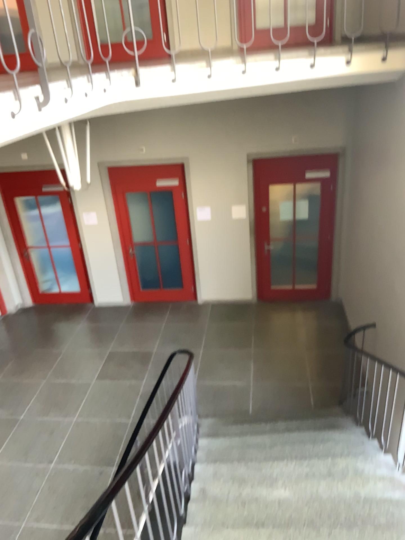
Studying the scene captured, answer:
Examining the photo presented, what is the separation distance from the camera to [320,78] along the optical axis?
3.77m

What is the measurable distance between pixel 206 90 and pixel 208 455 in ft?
10.2

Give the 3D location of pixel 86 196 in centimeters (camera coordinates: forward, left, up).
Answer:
(496, 127, 79)

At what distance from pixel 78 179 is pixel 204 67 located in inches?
63.1

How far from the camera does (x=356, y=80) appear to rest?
3795 mm

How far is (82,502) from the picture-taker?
437 cm

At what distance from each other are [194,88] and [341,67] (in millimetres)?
1244

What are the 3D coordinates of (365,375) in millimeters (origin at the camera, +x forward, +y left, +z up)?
(4207, -1495, -990)

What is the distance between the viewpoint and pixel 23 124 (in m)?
2.41

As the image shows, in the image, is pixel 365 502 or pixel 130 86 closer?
pixel 365 502

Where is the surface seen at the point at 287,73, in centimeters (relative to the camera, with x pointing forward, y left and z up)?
(373, -69, 160)

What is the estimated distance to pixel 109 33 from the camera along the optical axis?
320cm

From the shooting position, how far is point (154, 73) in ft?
11.5

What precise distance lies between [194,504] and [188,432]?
0.47 m

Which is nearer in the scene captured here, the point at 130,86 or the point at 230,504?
the point at 230,504

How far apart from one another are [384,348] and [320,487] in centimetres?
138

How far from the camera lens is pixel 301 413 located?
5.00m

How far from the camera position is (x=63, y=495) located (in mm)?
4383

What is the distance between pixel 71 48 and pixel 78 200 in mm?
2366

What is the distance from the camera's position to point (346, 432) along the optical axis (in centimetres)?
441
